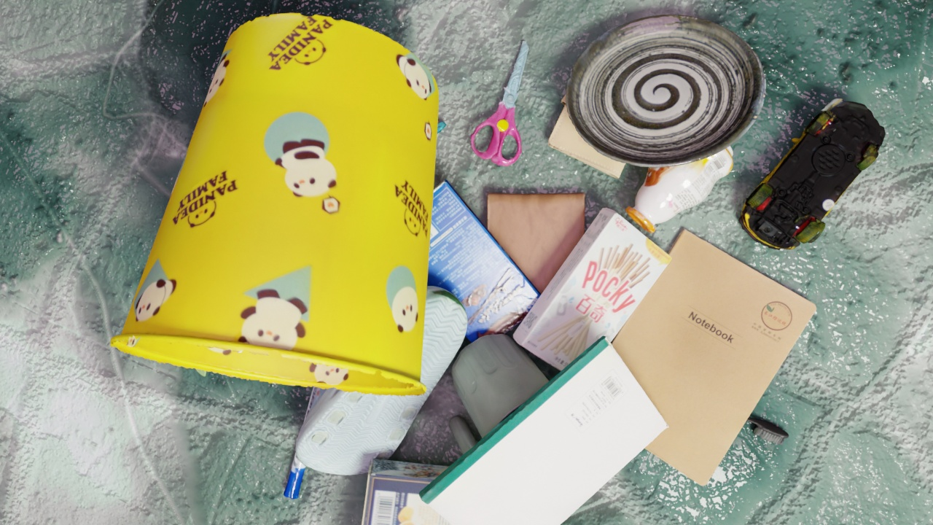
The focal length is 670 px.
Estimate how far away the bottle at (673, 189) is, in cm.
64.8
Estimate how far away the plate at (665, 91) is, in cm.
63.3
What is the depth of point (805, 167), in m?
0.621
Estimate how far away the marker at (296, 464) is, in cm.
72.0
